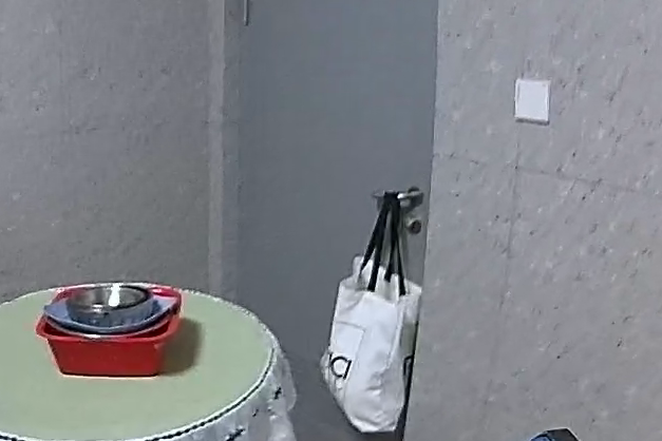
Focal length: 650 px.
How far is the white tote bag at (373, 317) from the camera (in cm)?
178.3
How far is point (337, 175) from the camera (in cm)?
189.9
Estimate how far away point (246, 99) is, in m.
2.171
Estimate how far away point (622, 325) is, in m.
1.227
